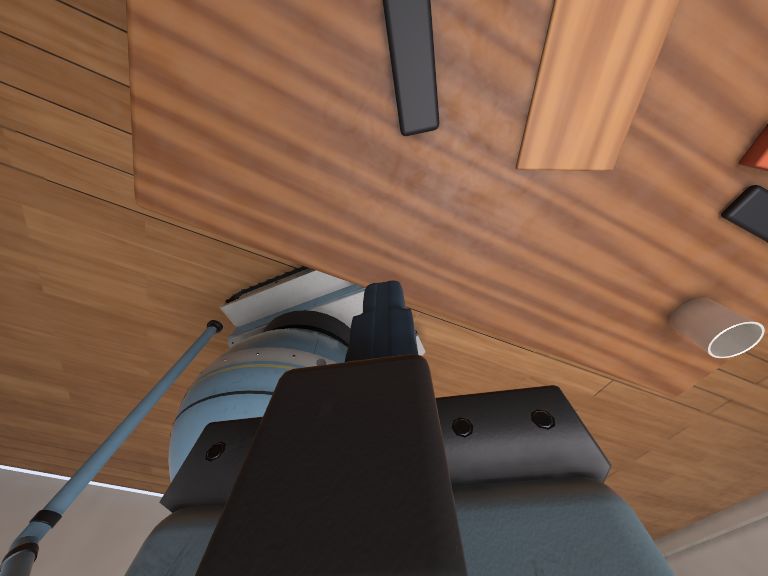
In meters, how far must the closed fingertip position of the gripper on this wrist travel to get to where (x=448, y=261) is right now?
0.404

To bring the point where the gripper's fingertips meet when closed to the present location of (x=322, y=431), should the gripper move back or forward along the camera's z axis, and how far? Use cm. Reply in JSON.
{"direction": "back", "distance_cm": 11.5}

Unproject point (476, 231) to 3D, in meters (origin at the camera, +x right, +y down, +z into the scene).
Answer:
(0.172, -0.105, 0.506)

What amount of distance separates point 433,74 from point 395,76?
0.053 metres

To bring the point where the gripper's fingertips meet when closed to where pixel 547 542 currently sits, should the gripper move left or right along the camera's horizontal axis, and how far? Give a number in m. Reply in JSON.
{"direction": "right", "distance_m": 0.025}

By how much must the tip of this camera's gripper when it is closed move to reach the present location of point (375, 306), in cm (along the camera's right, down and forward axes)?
(-0.6, 0.1, -2.8)

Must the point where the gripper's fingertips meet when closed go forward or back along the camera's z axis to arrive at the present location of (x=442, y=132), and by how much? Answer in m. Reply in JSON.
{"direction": "forward", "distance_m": 0.268}

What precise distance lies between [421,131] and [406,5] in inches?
5.52

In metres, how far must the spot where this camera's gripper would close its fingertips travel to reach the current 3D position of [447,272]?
0.413

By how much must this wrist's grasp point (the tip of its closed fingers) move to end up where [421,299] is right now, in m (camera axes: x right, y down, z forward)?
(0.079, 0.016, 0.423)

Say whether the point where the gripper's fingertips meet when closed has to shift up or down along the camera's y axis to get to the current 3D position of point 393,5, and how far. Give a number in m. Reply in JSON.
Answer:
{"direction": "up", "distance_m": 0.364}

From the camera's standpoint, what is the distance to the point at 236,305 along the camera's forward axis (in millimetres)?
1006

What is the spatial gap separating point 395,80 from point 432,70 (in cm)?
5.2

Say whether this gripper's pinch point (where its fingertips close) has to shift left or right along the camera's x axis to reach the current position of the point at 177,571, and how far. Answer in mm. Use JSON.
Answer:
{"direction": "left", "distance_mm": 38}

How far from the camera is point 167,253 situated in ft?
3.465

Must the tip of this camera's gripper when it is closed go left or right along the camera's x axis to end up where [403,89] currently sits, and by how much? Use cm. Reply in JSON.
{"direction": "right", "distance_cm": 2.6}

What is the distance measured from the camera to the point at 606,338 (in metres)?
0.632

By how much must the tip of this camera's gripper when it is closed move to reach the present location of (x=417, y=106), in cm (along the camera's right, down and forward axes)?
(4.7, -27.2, 23.7)

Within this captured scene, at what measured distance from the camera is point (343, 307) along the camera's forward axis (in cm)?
92.6

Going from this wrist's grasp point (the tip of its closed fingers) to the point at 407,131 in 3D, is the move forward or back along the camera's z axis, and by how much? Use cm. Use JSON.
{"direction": "forward", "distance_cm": 25.3}
